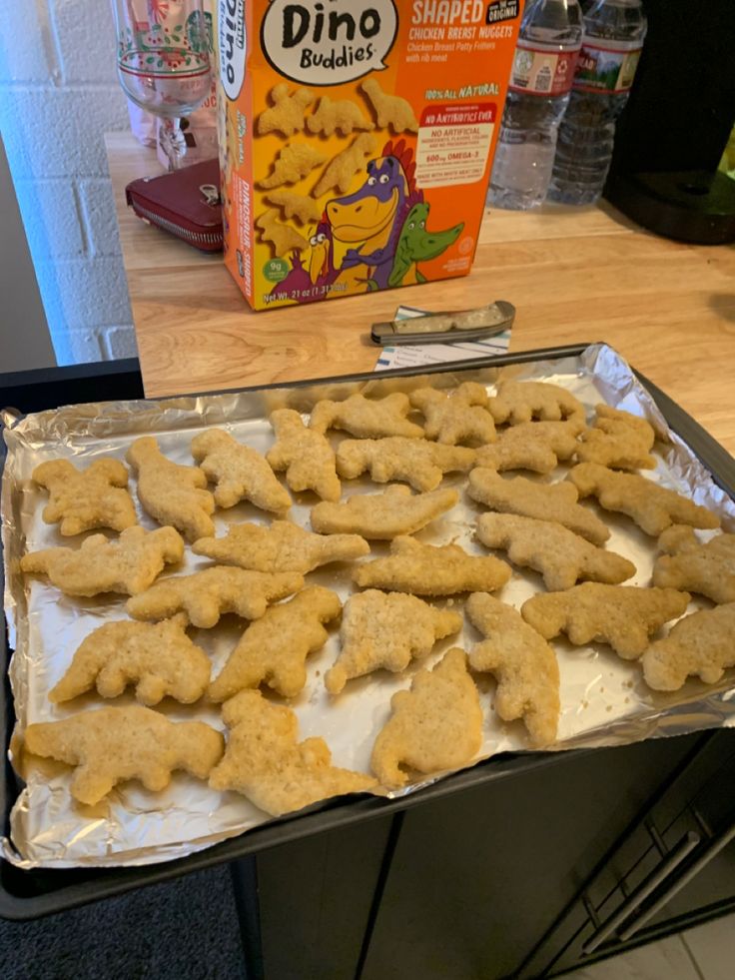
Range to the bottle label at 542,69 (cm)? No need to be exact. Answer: 95 centimeters
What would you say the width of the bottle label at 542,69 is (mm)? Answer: 52 millimeters
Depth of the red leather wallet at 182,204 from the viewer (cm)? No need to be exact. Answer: 91 centimeters
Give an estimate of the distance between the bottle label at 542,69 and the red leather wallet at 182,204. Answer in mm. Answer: 319 millimeters
